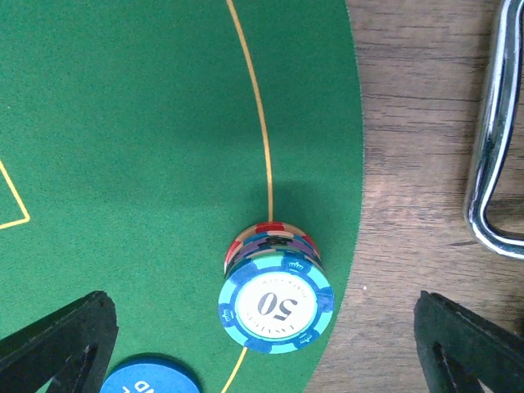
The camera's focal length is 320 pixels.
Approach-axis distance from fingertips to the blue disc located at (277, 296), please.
1.2 cm

